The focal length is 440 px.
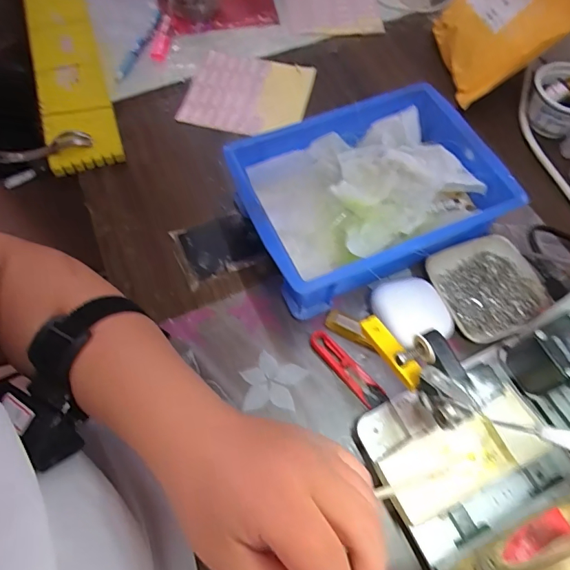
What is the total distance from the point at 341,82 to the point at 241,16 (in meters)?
0.190

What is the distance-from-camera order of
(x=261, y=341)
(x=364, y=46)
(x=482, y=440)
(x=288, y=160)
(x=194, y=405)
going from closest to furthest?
(x=194, y=405), (x=482, y=440), (x=261, y=341), (x=288, y=160), (x=364, y=46)

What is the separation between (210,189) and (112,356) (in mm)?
287

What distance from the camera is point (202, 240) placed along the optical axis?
0.460 m

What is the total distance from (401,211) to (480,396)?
21.7 cm

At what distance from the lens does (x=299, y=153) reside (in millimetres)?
481

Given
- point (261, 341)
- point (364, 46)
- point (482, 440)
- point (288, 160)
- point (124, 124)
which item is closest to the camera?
point (482, 440)

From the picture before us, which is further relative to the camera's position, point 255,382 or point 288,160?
point 288,160

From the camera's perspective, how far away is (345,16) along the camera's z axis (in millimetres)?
761

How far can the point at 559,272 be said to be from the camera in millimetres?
388

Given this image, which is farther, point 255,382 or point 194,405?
point 255,382

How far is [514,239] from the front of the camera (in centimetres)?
49.3

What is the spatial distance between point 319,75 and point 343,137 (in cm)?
19.2

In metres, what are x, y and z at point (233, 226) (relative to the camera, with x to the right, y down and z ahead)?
(-0.058, -0.066, 0.494)

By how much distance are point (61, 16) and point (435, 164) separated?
57.8cm

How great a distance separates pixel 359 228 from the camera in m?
0.433

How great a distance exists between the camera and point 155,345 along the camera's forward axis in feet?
0.979

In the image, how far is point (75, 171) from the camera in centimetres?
51.8

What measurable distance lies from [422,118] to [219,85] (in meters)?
0.283

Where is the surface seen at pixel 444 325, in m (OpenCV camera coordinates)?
(0.148, 0.037, 0.409)

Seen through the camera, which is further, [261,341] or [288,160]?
[288,160]

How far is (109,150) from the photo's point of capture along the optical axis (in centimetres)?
51.8

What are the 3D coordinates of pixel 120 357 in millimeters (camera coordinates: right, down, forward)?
(-107, 47, 287)
